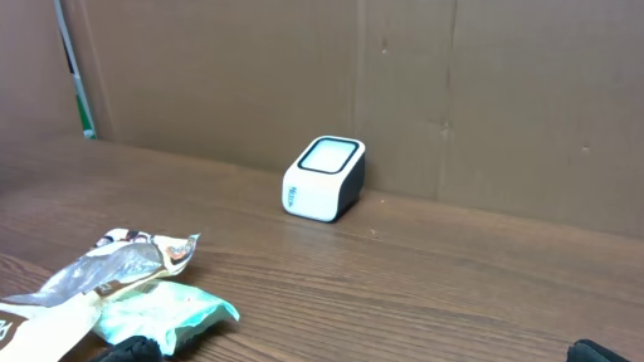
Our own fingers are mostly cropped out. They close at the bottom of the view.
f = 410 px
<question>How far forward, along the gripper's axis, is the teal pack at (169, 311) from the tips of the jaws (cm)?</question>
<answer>approx. 20.6 centimeters</answer>
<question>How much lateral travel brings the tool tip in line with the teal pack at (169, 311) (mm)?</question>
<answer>left 174 millimeters</answer>
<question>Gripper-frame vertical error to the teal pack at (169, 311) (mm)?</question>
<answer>down 152 millimeters</answer>
